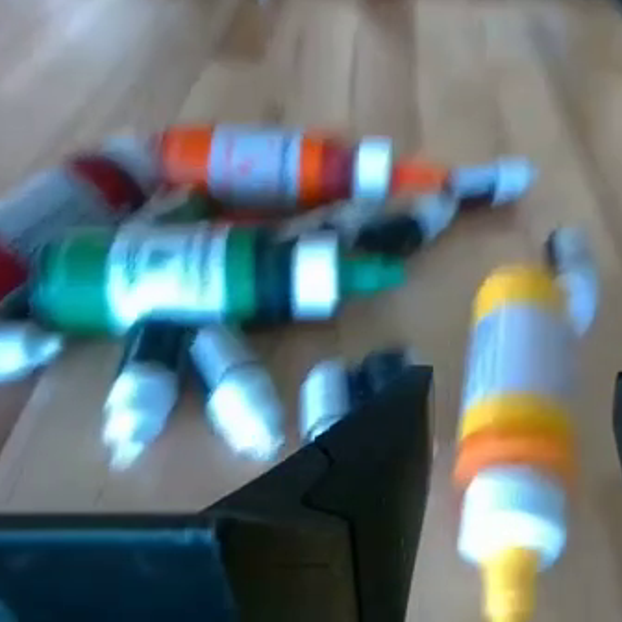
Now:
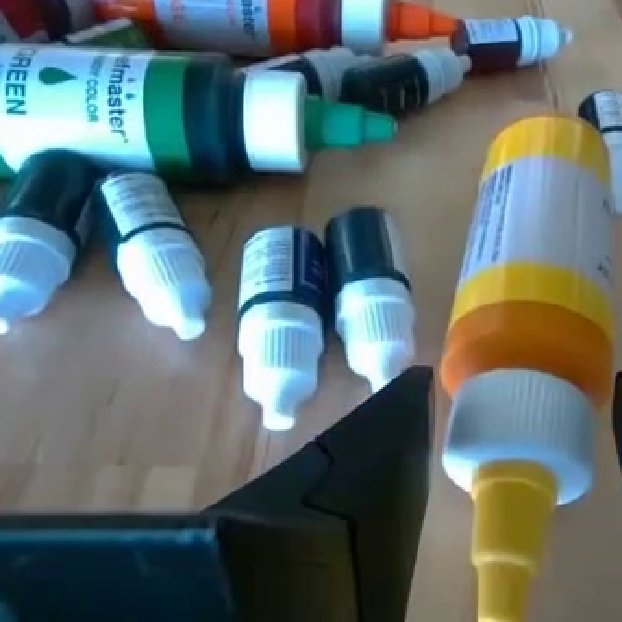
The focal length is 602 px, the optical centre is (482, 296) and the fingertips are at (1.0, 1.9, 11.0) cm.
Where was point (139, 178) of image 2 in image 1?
[221, 329]
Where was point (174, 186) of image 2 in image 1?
[245, 331]
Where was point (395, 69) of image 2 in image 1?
[400, 226]
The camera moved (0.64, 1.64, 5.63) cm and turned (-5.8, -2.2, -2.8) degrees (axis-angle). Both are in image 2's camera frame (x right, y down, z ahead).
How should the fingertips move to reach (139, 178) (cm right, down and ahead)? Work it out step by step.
In image 1: (221, 329)
Lens distortion: small
With the camera's turn undone = (221, 329) rotated by (5.8, 2.2, 2.8) degrees = (248, 256)
Shift in x = 248 - 139 = 109 px
Pixels from centre = 248 - 482 = -234 px
Depth = (focal length * move right - pixels from centre * move ahead) / shift = (602 * 0.64 - (-234) * 5.63) / 109 = (385.28 - (-1317.42)) / 109 = 1702.7 / 109 = 15.6 cm
Right of the camera = (x - centre x) * depth / focal length = (139 - 482) * 15.6 / 602 = -8.9 cm
Down from the camera = (y - centre y) * depth / focal length = (178 - 296) * 15.6 / 602 = -3.1 cm
Offset = (right, down, depth) - fingertips = (-8.9, -3.1, 15.6) - (1.0, 1.9, 11.0) = (-9.9, -5.0, 4.6) cm
Would the fingertips close on that exact spot? no
